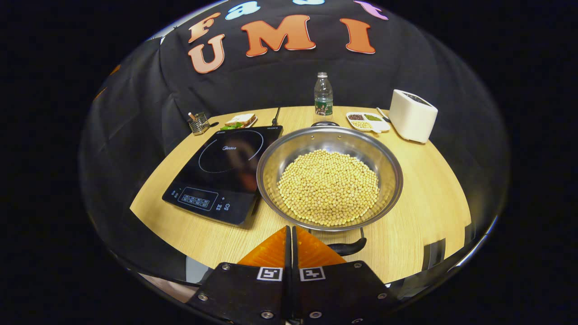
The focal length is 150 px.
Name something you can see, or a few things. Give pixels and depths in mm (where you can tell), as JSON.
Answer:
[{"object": "steel pot", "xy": [388, 171], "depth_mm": 225}, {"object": "white appliance", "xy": [412, 115]}, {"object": "water bottle", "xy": [323, 97]}, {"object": "wooden table", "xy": [429, 203]}, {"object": "small wire holder", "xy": [198, 123]}, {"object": "sandwich", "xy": [241, 120], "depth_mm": 551}]

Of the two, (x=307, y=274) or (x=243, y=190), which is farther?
(x=243, y=190)

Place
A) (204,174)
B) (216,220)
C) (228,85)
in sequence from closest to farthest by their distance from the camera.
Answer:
(216,220), (204,174), (228,85)

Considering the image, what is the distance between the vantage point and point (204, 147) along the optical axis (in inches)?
15.33

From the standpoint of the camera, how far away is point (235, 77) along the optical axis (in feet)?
2.110

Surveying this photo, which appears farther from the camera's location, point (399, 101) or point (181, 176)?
point (399, 101)

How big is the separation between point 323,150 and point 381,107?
2.218 feet

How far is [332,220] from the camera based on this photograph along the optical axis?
20.8 cm

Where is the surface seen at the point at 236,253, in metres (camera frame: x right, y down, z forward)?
(-0.089, 0.169, 0.192)

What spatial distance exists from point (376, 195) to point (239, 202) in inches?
9.49

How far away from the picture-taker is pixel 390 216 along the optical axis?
0.206 m

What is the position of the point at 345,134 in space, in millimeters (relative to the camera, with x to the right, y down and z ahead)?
(124, -79, 296)

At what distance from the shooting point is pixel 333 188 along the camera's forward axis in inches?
10.08

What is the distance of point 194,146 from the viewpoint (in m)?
0.536

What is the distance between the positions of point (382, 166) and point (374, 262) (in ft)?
0.663

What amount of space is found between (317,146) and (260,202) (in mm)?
188

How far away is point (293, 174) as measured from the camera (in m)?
0.290

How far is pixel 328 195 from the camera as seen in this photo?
9.74 inches
